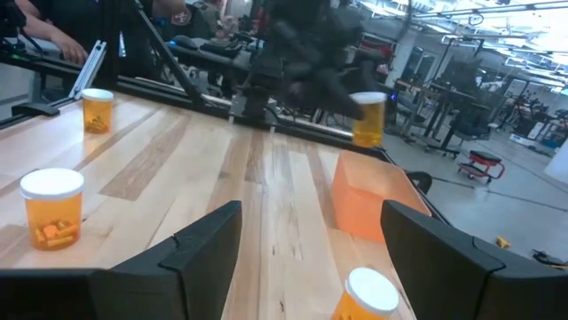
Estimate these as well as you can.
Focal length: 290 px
For the pill bottle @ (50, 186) to end up horizontally centred in the image, which way sideways does it need to move?

Right

To head to the cap @ (98, 94), should the pill bottle move down or up in the image?

Up

Would moving the cap @ (98, 94) left or right bring it to the horizontal centre of the image?

Right

Relative to where the cap @ (98, 94) is, is the pill bottle closer to the lens or farther from it?

Closer

